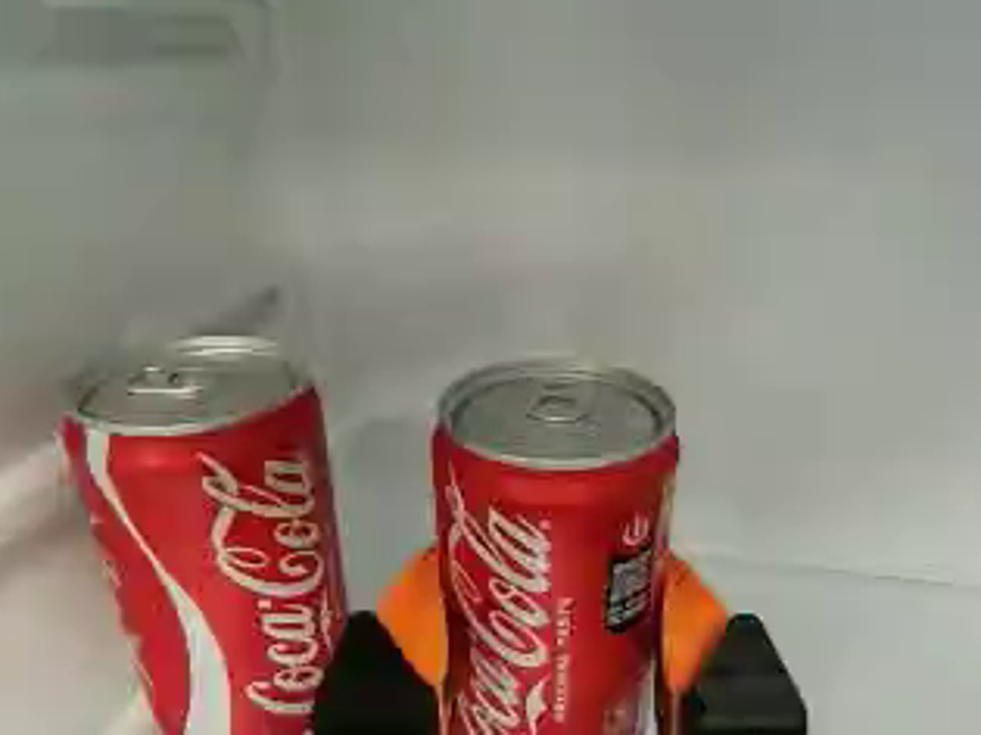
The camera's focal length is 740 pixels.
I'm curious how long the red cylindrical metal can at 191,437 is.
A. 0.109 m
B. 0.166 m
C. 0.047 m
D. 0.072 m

A

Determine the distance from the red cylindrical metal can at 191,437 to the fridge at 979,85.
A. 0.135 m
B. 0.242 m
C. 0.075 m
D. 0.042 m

B

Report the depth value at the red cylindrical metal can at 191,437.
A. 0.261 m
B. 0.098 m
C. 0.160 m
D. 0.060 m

C

